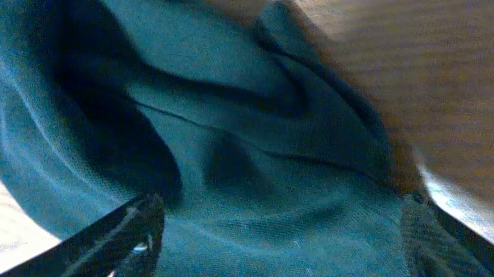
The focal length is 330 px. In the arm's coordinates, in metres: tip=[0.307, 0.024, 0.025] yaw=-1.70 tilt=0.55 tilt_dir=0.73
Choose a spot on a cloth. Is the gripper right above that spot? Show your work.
Cloth: at (138, 98)
Where the gripper would land: (308, 193)
Offset right in the image: about -0.073 m
Offset up in the image: about 0.032 m
Image right, in the arm's axes = (cos(yaw), sin(yaw)) = (cos(-1.70), sin(-1.70)) = (-0.129, -0.992)
Image up, in the arm's axes = (-sin(yaw), cos(yaw)) = (0.992, -0.129)
Move = offset right * image right + offset up * image up = -0.073 * (-0.129, -0.992) + 0.032 * (0.992, -0.129) = (0.041, 0.068) m
Goal = tip + move = (0.307, 0.024) + (0.041, 0.068) = (0.348, 0.092) m
Length of the move = sqrt(0.041^2 + 0.068^2) = 0.079 m
Lined up (within 0.02 m)? 0.079 >= 0.02, so no
